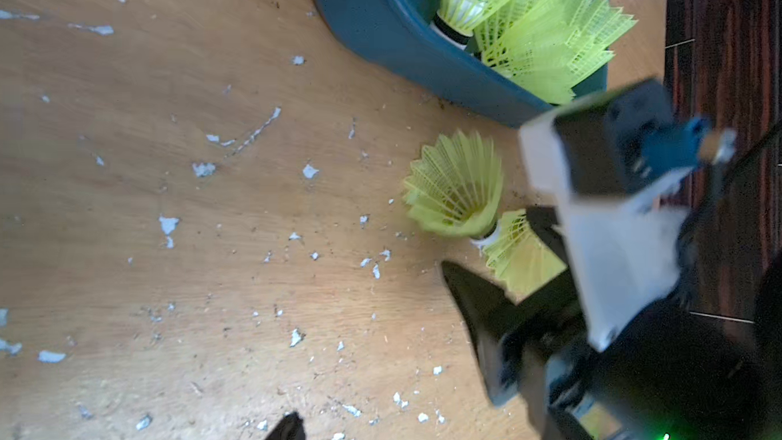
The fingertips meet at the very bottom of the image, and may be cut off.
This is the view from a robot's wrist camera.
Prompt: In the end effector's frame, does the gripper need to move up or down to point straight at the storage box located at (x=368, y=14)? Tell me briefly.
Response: It's up.

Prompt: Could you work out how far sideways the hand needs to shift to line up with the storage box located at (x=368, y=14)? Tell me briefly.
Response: It's 0.021 metres left.

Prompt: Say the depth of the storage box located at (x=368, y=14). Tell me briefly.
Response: Approximately 0.174 metres.

